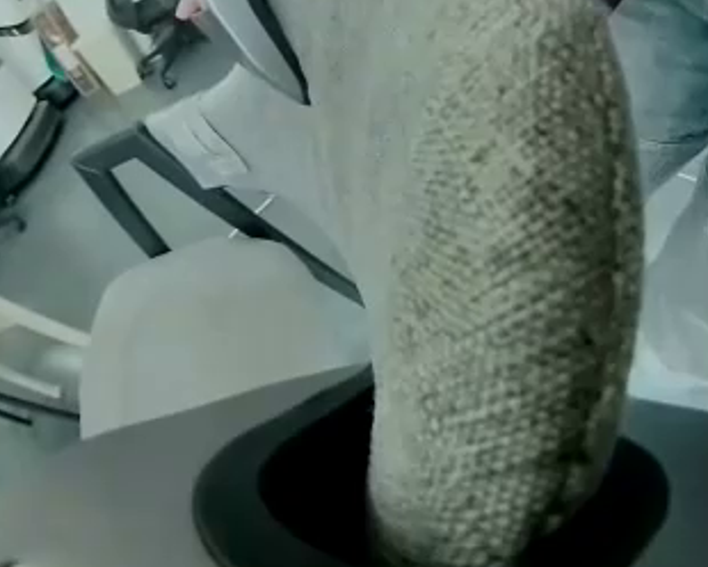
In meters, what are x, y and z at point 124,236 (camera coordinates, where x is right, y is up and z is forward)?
(-0.879, 0.139, 1.236)

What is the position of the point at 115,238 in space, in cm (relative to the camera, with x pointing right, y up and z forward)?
(-92.7, 12.9, 124.5)

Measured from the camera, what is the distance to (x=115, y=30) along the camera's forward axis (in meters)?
1.500

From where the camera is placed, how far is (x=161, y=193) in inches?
49.96

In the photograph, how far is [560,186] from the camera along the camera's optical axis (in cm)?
8.9

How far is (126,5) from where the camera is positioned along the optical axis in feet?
3.936

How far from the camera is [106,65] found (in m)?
1.624

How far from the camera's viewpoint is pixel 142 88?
1.757m

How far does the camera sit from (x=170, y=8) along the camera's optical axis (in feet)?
4.210

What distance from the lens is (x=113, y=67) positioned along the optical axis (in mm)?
1648

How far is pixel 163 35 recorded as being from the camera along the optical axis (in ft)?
5.215
